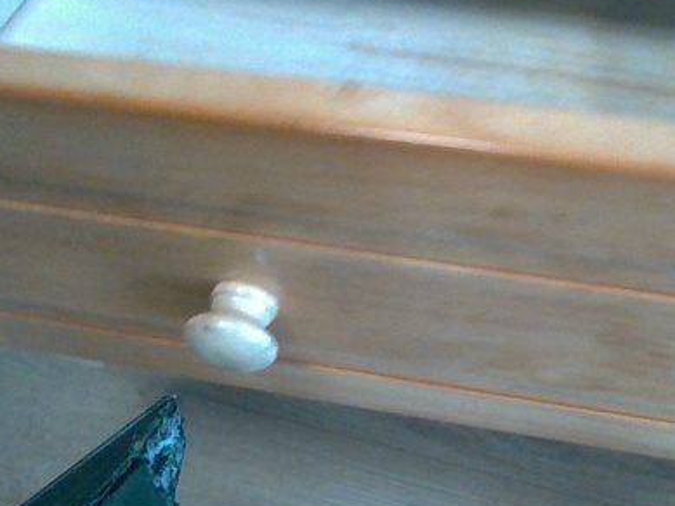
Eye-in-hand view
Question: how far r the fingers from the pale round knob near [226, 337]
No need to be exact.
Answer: That's about 9 centimetres.

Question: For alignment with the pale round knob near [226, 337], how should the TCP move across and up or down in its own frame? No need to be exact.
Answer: Move 5 centimetres left and 4 centimetres down.

